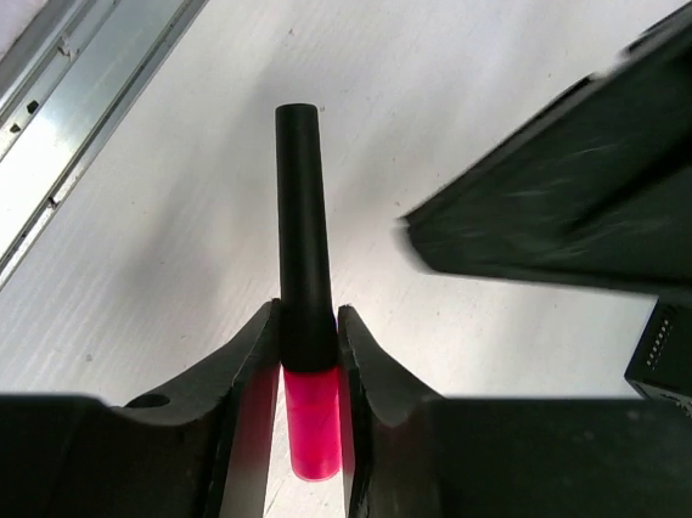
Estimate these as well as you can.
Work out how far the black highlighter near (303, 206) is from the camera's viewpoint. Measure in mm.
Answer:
Around 129 millimeters
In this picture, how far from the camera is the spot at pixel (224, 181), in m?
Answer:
Around 0.213 meters
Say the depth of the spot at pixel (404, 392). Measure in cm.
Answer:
Around 8.1 centimeters
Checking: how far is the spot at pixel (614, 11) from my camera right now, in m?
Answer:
Around 0.350 meters
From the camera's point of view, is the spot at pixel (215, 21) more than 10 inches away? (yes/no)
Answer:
No
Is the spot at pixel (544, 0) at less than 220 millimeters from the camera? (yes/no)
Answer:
No
